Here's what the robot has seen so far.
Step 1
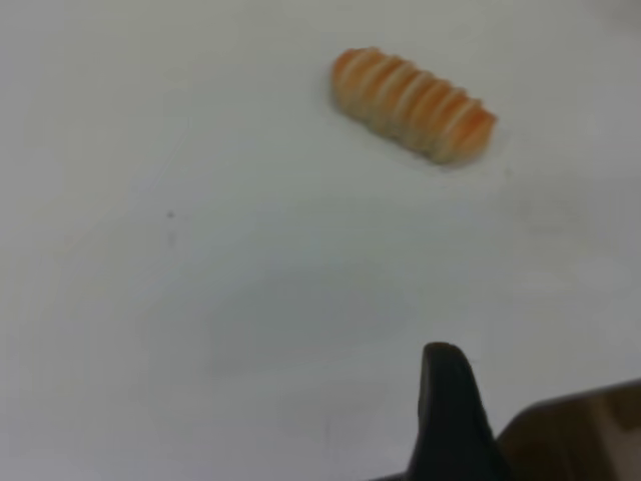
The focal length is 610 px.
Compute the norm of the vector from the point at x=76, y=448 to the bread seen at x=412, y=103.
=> The estimated distance from the bread seen at x=412, y=103 to the point at x=76, y=448 is 34.6 centimetres.
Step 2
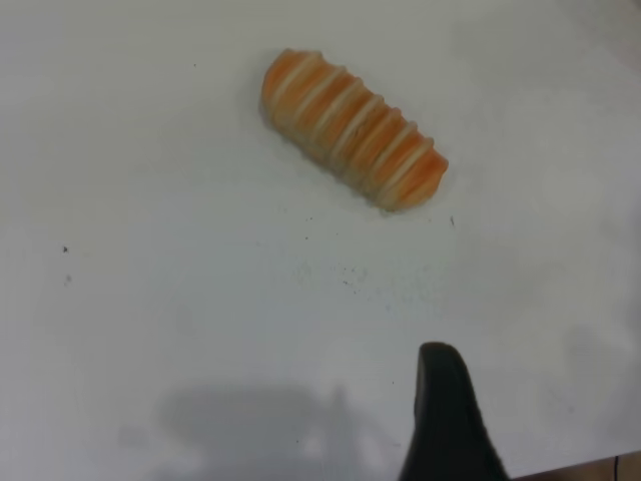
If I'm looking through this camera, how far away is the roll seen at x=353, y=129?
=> The roll seen at x=353, y=129 is at a depth of 41.2 centimetres.
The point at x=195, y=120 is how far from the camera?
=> The scene depth at the point at x=195, y=120 is 44.6 centimetres.
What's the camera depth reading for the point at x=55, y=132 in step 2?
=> Along the camera's viewing axis, the point at x=55, y=132 in step 2 is 43.3 centimetres out.
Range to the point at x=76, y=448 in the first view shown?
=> Measured from the camera, the point at x=76, y=448 in the first view shown is 41.1 centimetres away.
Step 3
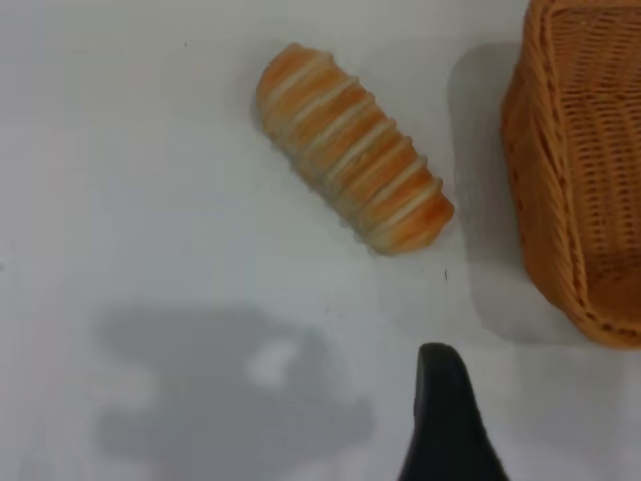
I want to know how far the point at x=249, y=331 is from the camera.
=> The point at x=249, y=331 has a depth from the camera of 36.8 centimetres.
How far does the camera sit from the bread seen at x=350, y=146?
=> The camera is separated from the bread seen at x=350, y=146 by 35.4 centimetres.
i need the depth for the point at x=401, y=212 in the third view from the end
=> The camera is separated from the point at x=401, y=212 in the third view from the end by 48.4 centimetres.
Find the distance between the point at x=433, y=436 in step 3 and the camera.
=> The distance between the lens and the point at x=433, y=436 in step 3 is 9.1 centimetres.
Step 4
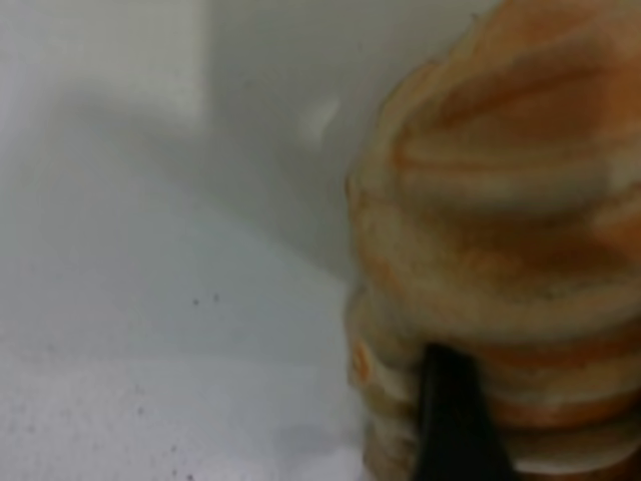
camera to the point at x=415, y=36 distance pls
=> The distance from the camera to the point at x=415, y=36 comes out to 11.3 centimetres.
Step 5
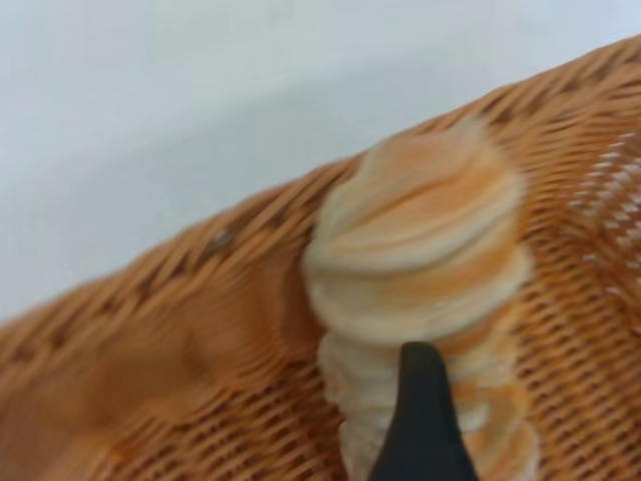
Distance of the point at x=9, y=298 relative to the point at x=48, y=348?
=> The point at x=48, y=348 and the point at x=9, y=298 are 8.9 centimetres apart.
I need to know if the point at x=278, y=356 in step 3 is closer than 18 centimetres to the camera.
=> no
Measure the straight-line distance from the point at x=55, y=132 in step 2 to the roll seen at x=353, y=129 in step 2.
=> The roll seen at x=353, y=129 in step 2 lies at a distance from the point at x=55, y=132 in step 2 of about 20.8 centimetres.
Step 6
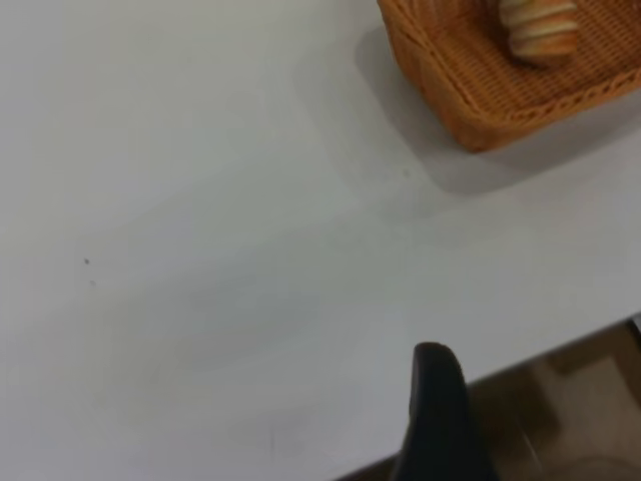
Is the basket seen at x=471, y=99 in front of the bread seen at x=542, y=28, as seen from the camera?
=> yes
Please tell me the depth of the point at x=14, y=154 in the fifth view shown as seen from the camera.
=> The estimated depth of the point at x=14, y=154 in the fifth view shown from the camera is 24.5 centimetres.
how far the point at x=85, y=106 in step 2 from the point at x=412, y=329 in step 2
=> The straight-line distance between the point at x=85, y=106 in step 2 and the point at x=412, y=329 in step 2 is 28.0 centimetres.
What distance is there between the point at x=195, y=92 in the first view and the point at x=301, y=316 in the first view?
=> From the point at x=195, y=92 in the first view to the point at x=301, y=316 in the first view it is 23.3 centimetres.
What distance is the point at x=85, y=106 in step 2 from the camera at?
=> Relative to the camera, the point at x=85, y=106 in step 2 sits at a depth of 44.0 centimetres.
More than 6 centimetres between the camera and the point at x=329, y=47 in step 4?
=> yes
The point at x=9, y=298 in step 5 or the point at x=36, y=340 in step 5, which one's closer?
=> Between the point at x=36, y=340 in step 5 and the point at x=9, y=298 in step 5, the one that comes first in depth is the point at x=36, y=340 in step 5.
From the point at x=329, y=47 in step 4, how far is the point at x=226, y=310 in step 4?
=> A straight line from the point at x=329, y=47 in step 4 to the point at x=226, y=310 in step 4 would be 5.4 centimetres long.
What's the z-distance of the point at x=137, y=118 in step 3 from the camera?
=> Along the camera's viewing axis, the point at x=137, y=118 in step 3 is 37.5 centimetres out.
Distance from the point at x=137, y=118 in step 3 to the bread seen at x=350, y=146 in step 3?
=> The vector from the bread seen at x=350, y=146 in step 3 to the point at x=137, y=118 in step 3 has a length of 13.2 centimetres.
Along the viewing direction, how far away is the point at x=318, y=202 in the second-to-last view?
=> From where the picture was taken, the point at x=318, y=202 in the second-to-last view is about 16.8 centimetres away.
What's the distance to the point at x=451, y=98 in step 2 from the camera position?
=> The image puts the point at x=451, y=98 in step 2 at a depth of 47.1 centimetres.
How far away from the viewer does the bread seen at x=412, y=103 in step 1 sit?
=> The bread seen at x=412, y=103 in step 1 is at a depth of 48.0 centimetres.
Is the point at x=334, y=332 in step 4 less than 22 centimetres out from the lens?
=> yes
